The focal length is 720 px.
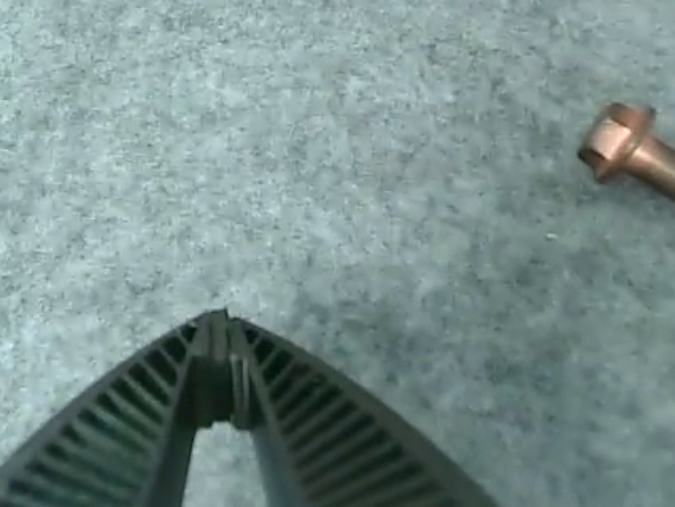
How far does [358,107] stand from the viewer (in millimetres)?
189

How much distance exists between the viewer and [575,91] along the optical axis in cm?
19.1

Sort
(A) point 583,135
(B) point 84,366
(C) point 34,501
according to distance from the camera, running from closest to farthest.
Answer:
1. (C) point 34,501
2. (B) point 84,366
3. (A) point 583,135

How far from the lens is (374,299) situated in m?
0.172

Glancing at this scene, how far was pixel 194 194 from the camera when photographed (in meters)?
0.181

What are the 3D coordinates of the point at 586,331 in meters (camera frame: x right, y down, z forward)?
(0.056, 0.017, 0.170)

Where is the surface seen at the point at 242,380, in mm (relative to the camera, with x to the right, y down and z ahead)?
(-15, 20, 113)

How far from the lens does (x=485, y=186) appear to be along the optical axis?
0.182m

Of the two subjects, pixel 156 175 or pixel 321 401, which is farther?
pixel 156 175

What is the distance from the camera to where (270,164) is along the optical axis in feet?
0.603

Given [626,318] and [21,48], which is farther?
[21,48]

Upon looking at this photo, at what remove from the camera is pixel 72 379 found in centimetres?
16.5

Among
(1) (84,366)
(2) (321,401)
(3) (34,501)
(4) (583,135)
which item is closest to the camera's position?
(3) (34,501)

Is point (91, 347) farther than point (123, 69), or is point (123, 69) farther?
point (123, 69)

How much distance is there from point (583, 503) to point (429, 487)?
0.085m

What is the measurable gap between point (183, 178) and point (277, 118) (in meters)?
0.030

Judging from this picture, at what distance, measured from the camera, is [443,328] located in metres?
0.170

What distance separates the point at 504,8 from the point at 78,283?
136mm

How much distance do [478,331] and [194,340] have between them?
0.078 m

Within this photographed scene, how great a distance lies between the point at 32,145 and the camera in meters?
0.185

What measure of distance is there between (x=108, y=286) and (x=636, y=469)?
0.409 ft

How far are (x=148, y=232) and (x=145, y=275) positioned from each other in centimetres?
1.1

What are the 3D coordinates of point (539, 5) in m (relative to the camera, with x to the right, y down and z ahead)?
(0.055, -0.068, 0.200)
